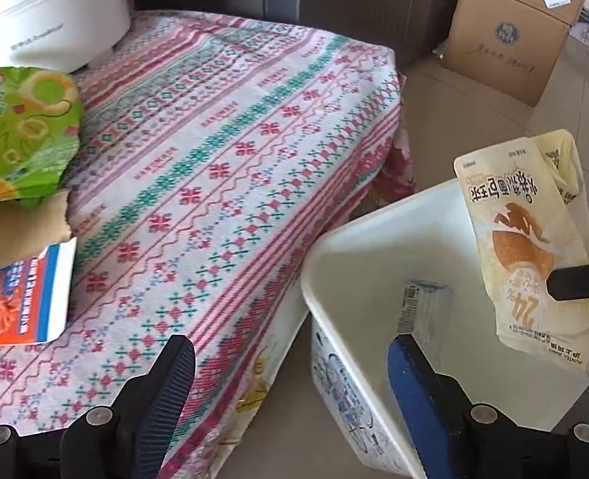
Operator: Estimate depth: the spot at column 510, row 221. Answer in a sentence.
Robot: The picture puts the spot at column 510, row 221 at a depth of 7.2 inches.
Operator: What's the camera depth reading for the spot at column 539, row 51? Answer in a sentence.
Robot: The spot at column 539, row 51 is at a depth of 29.5 inches.
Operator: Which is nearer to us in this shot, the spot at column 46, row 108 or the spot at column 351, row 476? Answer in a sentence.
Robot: Measured from the camera, the closer of the spot at column 46, row 108 and the spot at column 351, row 476 is the spot at column 46, row 108.
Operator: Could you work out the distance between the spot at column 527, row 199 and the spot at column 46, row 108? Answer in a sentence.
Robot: The distance separating the spot at column 527, row 199 and the spot at column 46, row 108 is roughly 13.9 inches.
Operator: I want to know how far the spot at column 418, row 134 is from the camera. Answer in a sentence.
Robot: The spot at column 418, row 134 appears at a camera distance of 29.4 inches.
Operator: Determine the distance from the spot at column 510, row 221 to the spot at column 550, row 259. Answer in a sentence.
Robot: Between the spot at column 510, row 221 and the spot at column 550, row 259, the distance is 1.3 inches.
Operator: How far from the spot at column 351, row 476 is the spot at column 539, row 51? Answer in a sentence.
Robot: Measured point to point, the spot at column 539, row 51 and the spot at column 351, row 476 are 41.8 inches apart.
